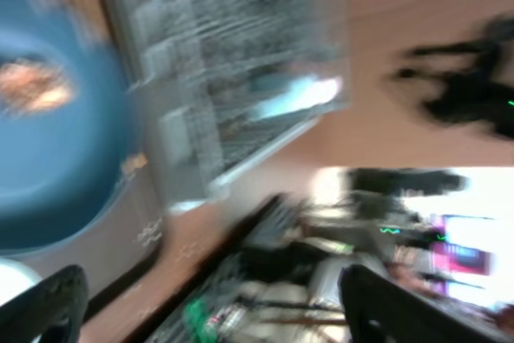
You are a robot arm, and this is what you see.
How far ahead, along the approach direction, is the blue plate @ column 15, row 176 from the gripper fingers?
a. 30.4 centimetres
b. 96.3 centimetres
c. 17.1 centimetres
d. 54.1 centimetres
c
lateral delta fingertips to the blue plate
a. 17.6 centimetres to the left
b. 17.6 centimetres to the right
a
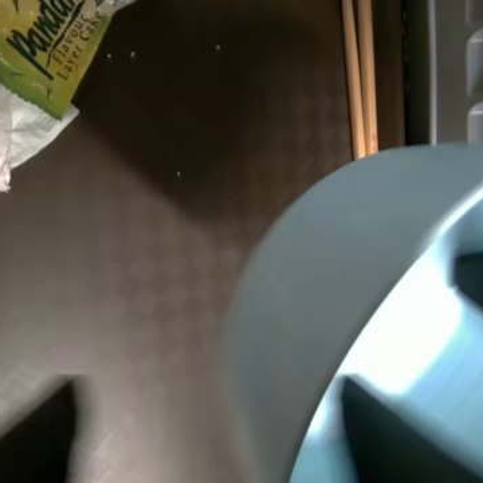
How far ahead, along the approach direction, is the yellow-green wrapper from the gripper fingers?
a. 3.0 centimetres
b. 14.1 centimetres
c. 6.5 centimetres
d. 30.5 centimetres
b
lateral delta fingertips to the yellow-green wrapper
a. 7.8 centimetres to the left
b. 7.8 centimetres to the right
a
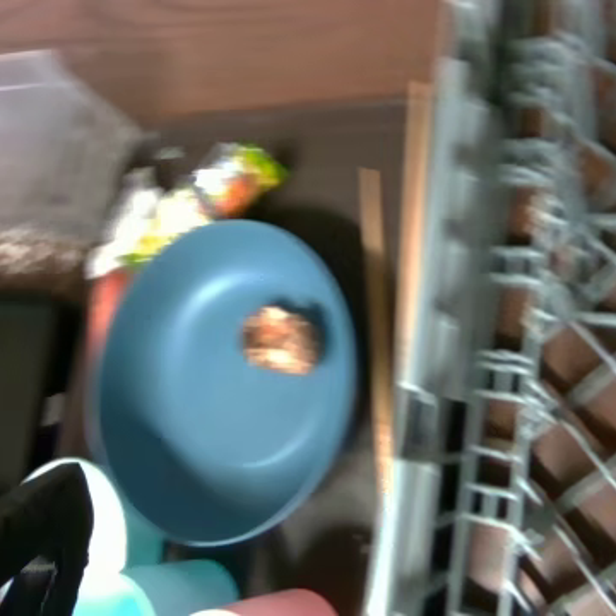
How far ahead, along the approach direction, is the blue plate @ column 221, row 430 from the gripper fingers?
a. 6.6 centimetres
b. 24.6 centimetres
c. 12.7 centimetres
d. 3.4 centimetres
b
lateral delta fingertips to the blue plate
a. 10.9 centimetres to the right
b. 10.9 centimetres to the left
b
